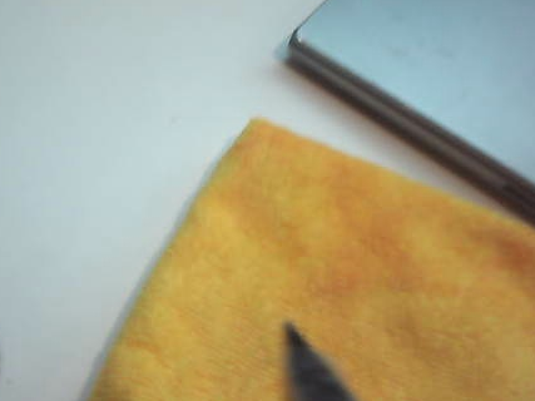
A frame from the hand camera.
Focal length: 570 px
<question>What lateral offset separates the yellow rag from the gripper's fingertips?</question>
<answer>Roughly 3.9 inches right.</answer>
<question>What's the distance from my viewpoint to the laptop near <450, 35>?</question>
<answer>Estimated at 12.1 inches.</answer>
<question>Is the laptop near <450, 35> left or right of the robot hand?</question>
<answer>The laptop near <450, 35>? right.</answer>
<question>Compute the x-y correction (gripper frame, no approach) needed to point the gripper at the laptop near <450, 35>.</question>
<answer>Shift 5.8 inches right and 1.2 inches down.</answer>
